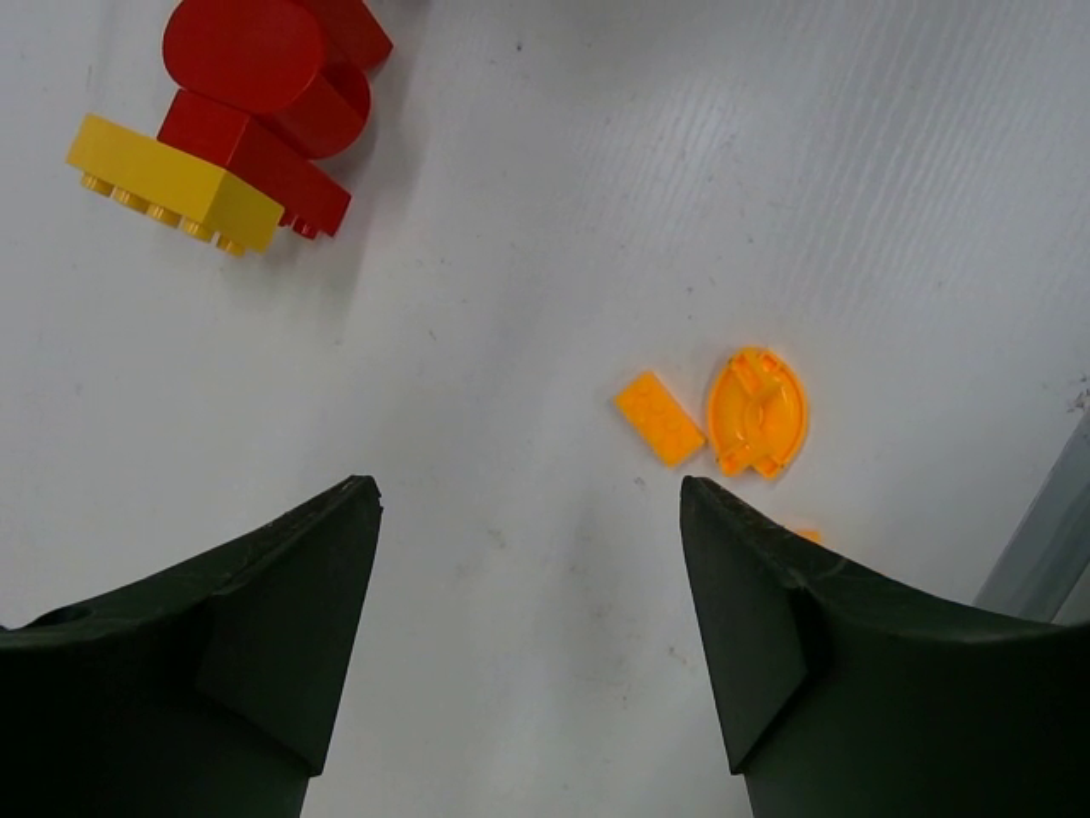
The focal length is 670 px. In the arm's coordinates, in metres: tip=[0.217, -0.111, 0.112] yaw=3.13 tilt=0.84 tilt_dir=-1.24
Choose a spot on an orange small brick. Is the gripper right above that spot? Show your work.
Orange small brick: pixel (649, 408)
Where the gripper would land: (633, 433)
Offset right in the image: about 0.008 m
Offset up in the image: about 0.010 m
Image right, in the arm's axes = (cos(yaw), sin(yaw)) = (cos(3.13), sin(3.13)) = (-1.000, 0.012)
Image up, in the arm's axes = (-sin(yaw), cos(yaw)) = (-0.012, -1.000)
Move = offset right * image right + offset up * image up = 0.008 * (-1.000, 0.012) + 0.010 * (-0.012, -1.000) = (-0.008, -0.010) m
Target = tip + move = (0.217, -0.111) + (-0.008, -0.010) = (0.209, -0.121) m
Length of the move = sqrt((-0.008)^2 + (-0.010)^2) = 0.013 m
Lined up (within 0.02 m)? 0.013 < 0.02, so yes
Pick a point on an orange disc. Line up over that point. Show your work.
Orange disc: pixel (758, 399)
Where the gripper would land: (633, 433)
Offset right in the image: about 0.045 m
Offset up in the image: about 0.014 m
Image right, in the arm's axes = (cos(yaw), sin(yaw)) = (cos(3.13), sin(3.13)) = (-1.000, 0.012)
Image up, in the arm's axes = (-sin(yaw), cos(yaw)) = (-0.012, -1.000)
Move = offset right * image right + offset up * image up = 0.045 * (-1.000, 0.012) + 0.014 * (-0.012, -1.000) = (-0.045, -0.013) m
Target = tip + move = (0.217, -0.111) + (-0.045, -0.013) = (0.172, -0.124) m
Length of the move = sqrt((-0.045)^2 + (-0.013)^2) = 0.047 m
Lined up to begin with (within 0.02 m)? 0.047 >= 0.02, so no
